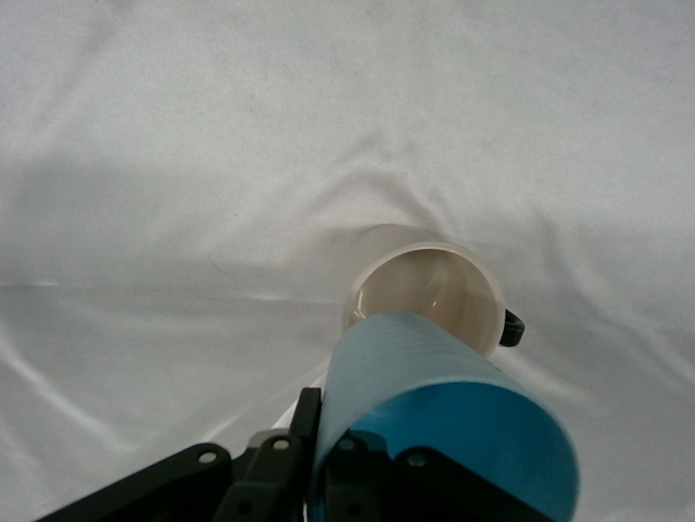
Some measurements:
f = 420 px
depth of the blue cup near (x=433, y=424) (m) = 0.20
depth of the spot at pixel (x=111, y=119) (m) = 0.27
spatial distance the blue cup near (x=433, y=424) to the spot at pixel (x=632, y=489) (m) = 0.33
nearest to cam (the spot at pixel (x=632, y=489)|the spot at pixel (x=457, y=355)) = spot at pixel (x=457, y=355)
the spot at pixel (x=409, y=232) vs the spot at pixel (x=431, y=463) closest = spot at pixel (x=431, y=463)
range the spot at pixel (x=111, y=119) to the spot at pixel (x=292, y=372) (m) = 0.22
